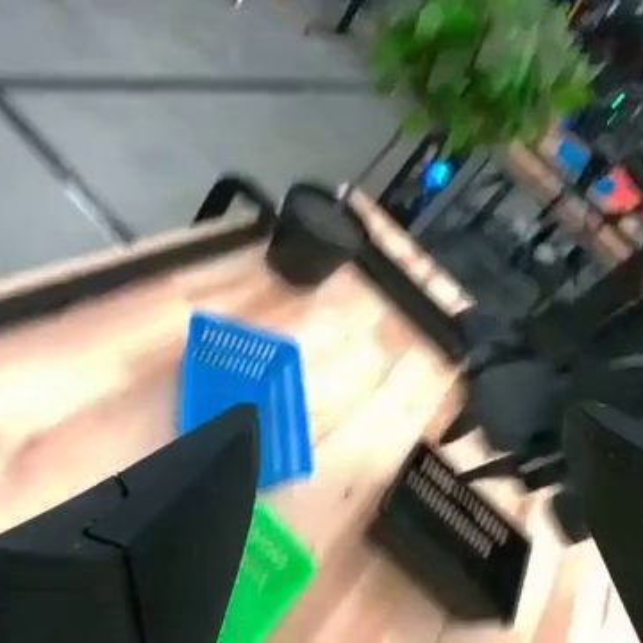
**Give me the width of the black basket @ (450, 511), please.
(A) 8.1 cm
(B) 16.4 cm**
B

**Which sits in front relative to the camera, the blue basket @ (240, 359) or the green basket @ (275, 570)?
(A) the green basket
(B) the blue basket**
A

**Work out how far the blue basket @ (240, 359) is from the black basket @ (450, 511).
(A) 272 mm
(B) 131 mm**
A

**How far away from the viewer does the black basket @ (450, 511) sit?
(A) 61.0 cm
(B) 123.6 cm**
A

